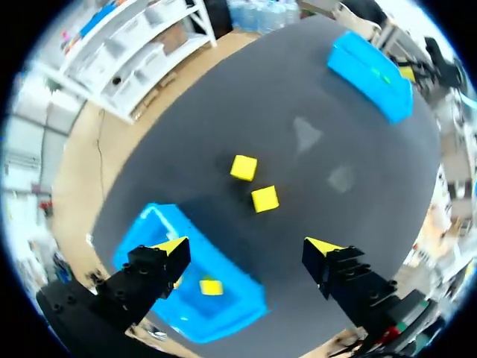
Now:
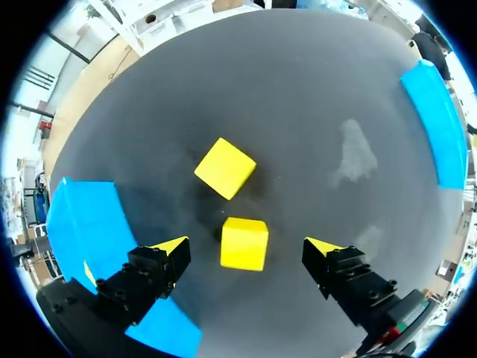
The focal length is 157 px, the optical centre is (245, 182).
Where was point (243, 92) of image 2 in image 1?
[235, 129]
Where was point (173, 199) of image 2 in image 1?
[221, 195]
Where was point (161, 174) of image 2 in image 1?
[209, 185]
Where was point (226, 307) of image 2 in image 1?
[272, 251]
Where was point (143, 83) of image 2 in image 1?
[170, 140]
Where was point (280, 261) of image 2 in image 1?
[288, 205]
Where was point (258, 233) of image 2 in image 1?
[269, 188]
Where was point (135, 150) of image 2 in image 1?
[186, 179]
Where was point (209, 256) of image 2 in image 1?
[251, 218]
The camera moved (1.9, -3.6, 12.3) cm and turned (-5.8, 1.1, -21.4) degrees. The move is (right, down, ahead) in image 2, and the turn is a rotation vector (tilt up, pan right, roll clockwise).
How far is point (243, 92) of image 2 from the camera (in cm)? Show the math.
Match in image 1: (235, 129)
Lens distortion: too large to triangulate
Estimated depth ≈ 12.8 cm
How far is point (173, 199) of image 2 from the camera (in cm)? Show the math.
Match in image 1: (221, 195)
Lens distortion: too large to triangulate
Estimated depth ≈ 12.9 cm
